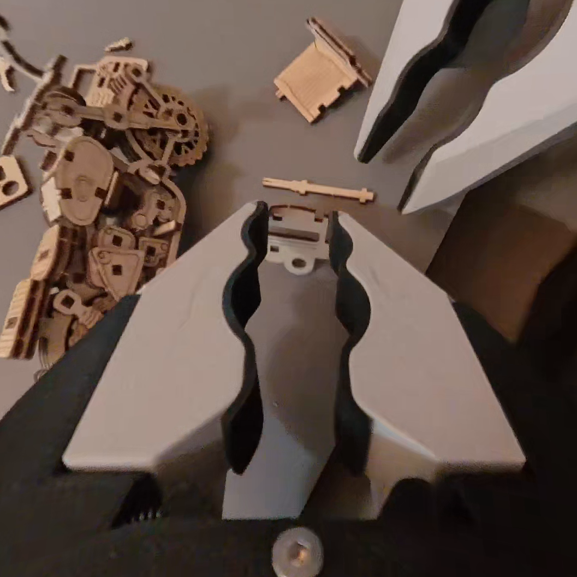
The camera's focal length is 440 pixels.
Which is nearer to the camera, would you say: the part-built wooden motorcycle model at pixel (117, 163) or the spot at pixel (344, 379)? Use a full sentence. -> When the part-built wooden motorcycle model at pixel (117, 163) and the spot at pixel (344, 379) are compared by distance to the camera, the closer is the spot at pixel (344, 379).
What is the direct line distance between the thin wooden stick at pixel (318, 188) and the part-built wooden motorcycle model at pixel (117, 163)? Use a full sentence. -> The estimated distance from the part-built wooden motorcycle model at pixel (117, 163) to the thin wooden stick at pixel (318, 188) is 7.6 cm.
In this picture, how far from the camera is the thin wooden stick at pixel (318, 188)? Use a full sentence. -> The thin wooden stick at pixel (318, 188) sits 17.6 cm from the camera.
What's the straight distance from the spot at pixel (557, 137) over to the spot at pixel (480, 353)? Use a full sentence. -> The distance of the spot at pixel (557, 137) from the spot at pixel (480, 353) is about 7.4 cm.
Range to the spot at pixel (77, 273)? Use a full sentence. -> The z-distance from the camera to the spot at pixel (77, 273) is 14.3 cm.
